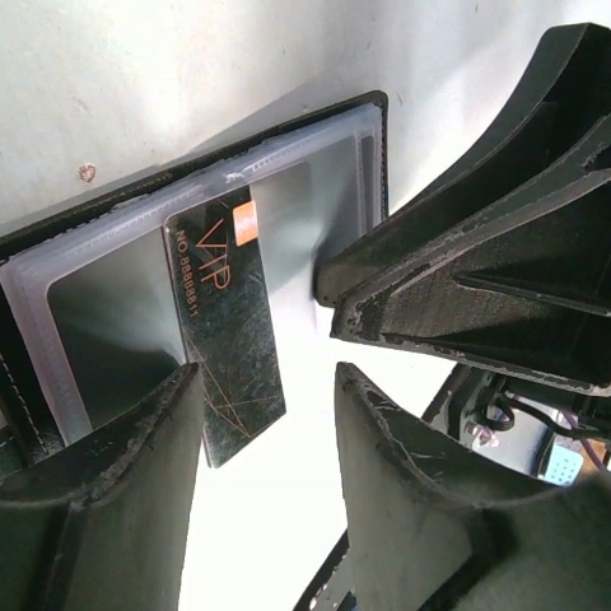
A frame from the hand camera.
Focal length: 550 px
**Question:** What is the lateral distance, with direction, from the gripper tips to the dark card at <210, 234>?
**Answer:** Estimate: 0.6 in left.

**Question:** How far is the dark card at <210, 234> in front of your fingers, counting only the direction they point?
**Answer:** 1.0 in.

